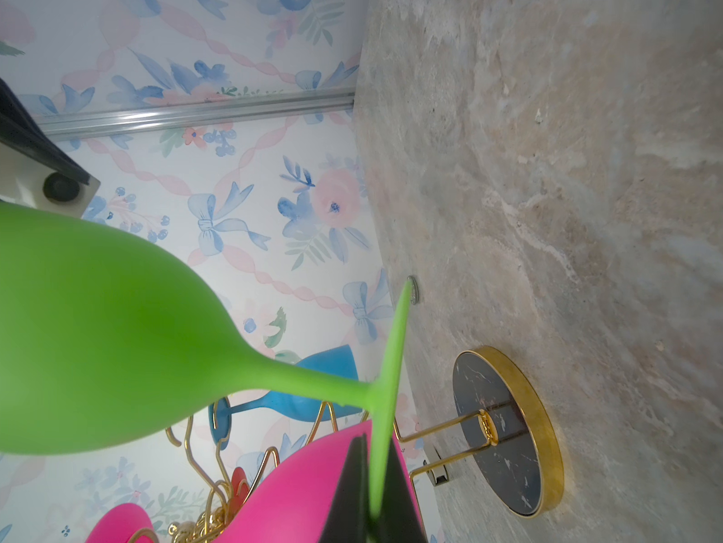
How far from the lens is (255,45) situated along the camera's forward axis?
630 mm

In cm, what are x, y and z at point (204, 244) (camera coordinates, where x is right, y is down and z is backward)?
(-36.4, -5.8, -71.7)

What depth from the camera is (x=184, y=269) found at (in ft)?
0.29

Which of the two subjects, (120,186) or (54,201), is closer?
(54,201)

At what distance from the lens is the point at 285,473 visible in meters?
0.18

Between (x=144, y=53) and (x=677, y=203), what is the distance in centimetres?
80.7

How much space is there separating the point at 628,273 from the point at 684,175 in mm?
53

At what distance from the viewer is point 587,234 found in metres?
0.19

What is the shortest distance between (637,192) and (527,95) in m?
0.10

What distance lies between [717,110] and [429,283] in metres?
0.35

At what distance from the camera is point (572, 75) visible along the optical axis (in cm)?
18.5

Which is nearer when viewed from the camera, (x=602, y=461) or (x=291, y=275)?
(x=602, y=461)

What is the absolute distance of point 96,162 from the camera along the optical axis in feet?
2.36

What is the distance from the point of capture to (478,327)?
1.131ft

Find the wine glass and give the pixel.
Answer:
(83,329)

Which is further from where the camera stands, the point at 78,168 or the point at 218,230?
the point at 218,230

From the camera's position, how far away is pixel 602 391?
0.20 m

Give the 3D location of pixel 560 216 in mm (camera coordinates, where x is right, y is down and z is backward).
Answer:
(140, -36, -210)
